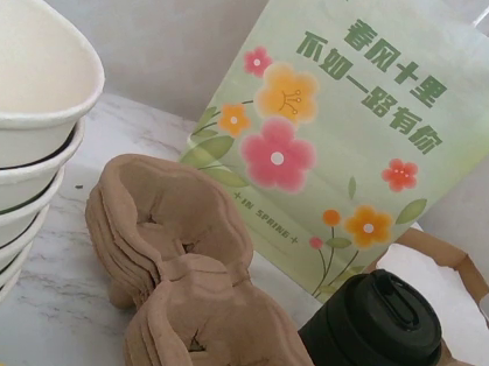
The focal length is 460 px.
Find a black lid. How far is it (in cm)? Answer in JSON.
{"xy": [398, 322], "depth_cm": 32.8}
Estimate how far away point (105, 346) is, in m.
0.299
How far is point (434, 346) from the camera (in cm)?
32.8
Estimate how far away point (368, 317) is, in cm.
32.0
